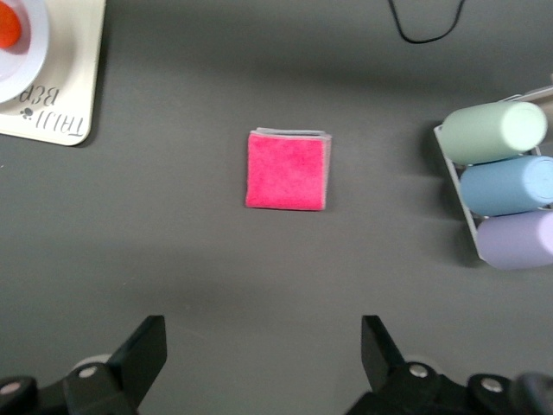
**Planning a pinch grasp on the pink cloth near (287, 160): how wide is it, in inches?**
4.7 inches

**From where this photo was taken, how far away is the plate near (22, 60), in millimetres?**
521 millimetres

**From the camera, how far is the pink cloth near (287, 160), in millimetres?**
503 millimetres

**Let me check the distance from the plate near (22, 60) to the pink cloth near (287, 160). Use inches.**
17.6 inches

